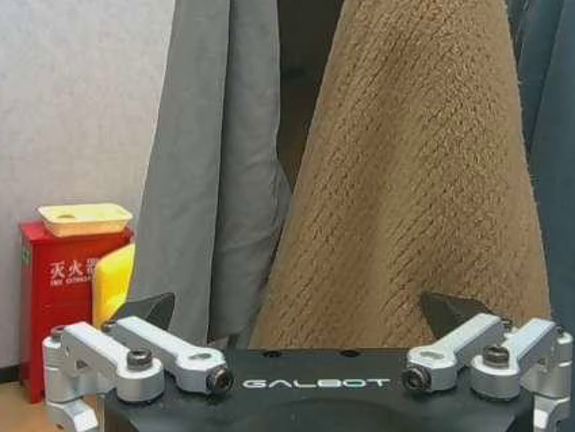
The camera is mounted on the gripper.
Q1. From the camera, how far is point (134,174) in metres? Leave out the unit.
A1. 2.08

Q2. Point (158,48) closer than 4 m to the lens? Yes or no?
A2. yes

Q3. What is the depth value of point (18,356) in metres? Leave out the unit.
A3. 1.93

